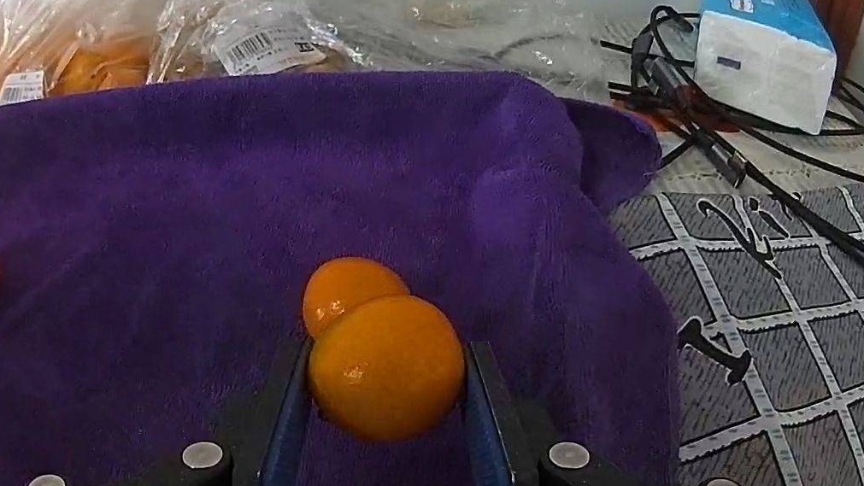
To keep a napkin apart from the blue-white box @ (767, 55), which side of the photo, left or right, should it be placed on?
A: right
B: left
B
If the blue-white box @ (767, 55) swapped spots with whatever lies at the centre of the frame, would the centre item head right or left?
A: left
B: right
B
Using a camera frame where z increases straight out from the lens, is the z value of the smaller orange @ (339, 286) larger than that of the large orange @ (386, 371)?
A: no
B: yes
B
